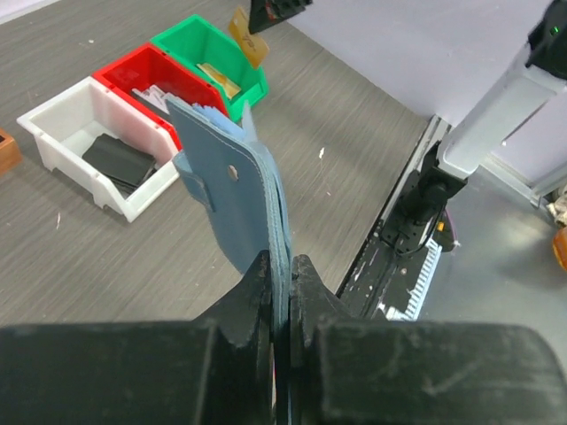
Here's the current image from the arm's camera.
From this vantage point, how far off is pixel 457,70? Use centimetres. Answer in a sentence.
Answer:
Pixel 457,70 has a depth from the camera of 80.5 cm.
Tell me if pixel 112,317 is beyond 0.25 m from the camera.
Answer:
yes
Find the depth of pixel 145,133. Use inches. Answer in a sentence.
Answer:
Pixel 145,133 appears at a camera distance of 21.7 in.
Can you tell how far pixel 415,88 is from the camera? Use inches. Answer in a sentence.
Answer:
The camera sees pixel 415,88 at a depth of 34.5 in.
